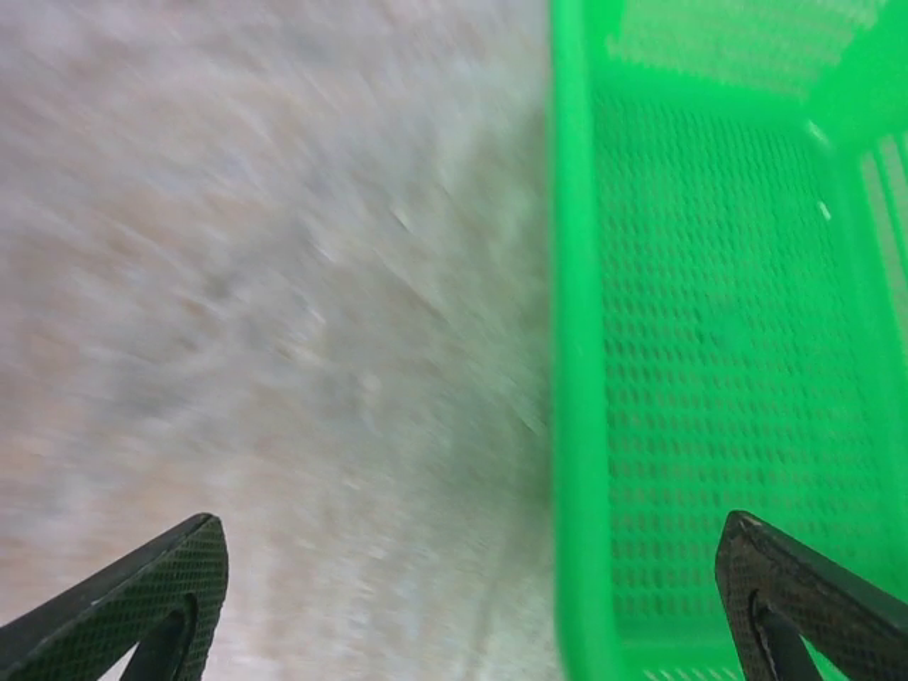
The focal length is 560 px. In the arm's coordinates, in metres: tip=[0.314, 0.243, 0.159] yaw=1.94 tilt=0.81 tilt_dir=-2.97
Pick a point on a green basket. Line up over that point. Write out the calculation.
Green basket: pixel (710, 355)
Going straight down, the gripper lands at: (397, 540)
Offset right in the picture ≈ 0.158 m
Offset up in the picture ≈ 0.091 m
Picture right, in the arm's axes = (cos(yaw), sin(yaw)) = (cos(1.94), sin(1.94)) = (-0.361, 0.933)
Picture up, in the arm's axes = (-sin(yaw), cos(yaw)) = (-0.933, -0.361)
Move = offset right * picture right + offset up * picture up = 0.158 * (-0.361, 0.933) + 0.091 * (-0.933, -0.361) = (-0.142, 0.115) m
New position = tip + move = (0.314, 0.243) + (-0.142, 0.115) = (0.172, 0.358) m
Length of the move = sqrt((-0.142)^2 + 0.115^2) = 0.183 m
Lined up before the move (within 0.02 m)? 0.183 >= 0.02, so no
